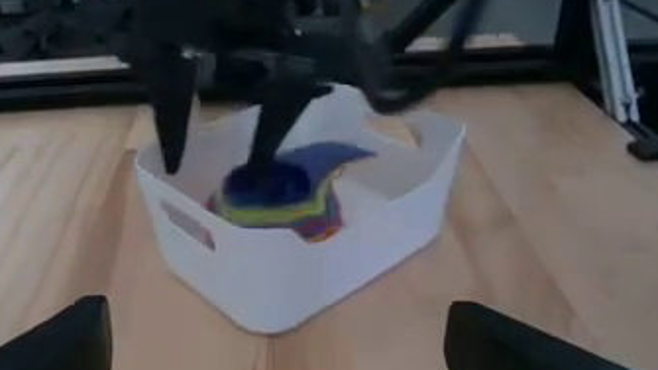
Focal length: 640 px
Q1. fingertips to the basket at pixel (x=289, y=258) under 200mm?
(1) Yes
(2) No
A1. (2) No

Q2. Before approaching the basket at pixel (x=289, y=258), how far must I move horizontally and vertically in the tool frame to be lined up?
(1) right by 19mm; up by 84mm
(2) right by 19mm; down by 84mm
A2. (2) right by 19mm; down by 84mm

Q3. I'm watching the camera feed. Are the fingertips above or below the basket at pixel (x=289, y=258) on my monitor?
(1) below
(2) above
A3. (1) below

